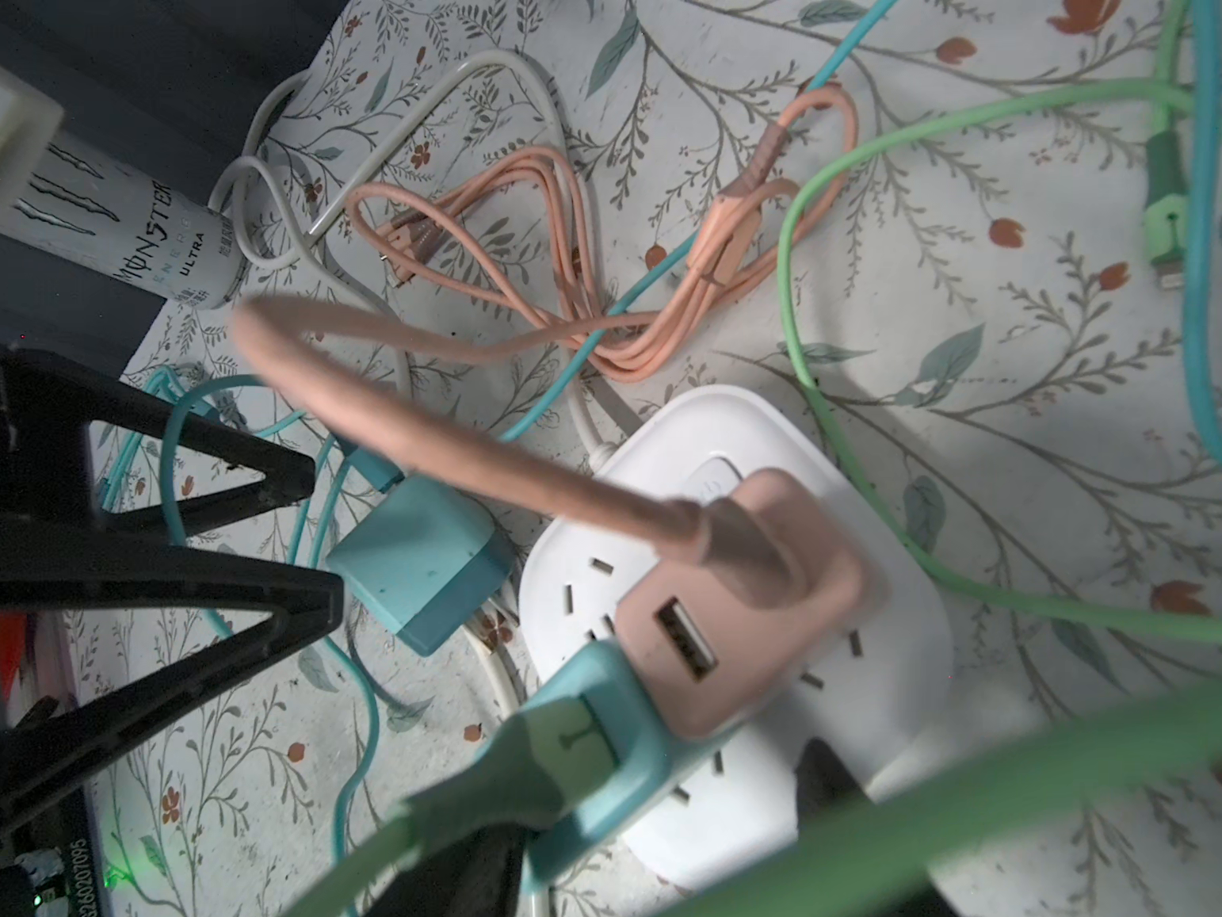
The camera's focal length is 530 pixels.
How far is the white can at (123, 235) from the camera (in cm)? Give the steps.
Real span ~ 5.5 cm
Edge pixels: (103, 273), (154, 179)
Apparent span = sqrt((154 - 103)**2 + (273 - 179)**2) = 107 px
Distance from the camera = focal length * real span / apparent span = 530 * 5.5 / 107 = 27.2 cm
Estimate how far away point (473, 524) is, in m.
0.178
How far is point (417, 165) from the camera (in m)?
0.274
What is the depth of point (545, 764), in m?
0.081
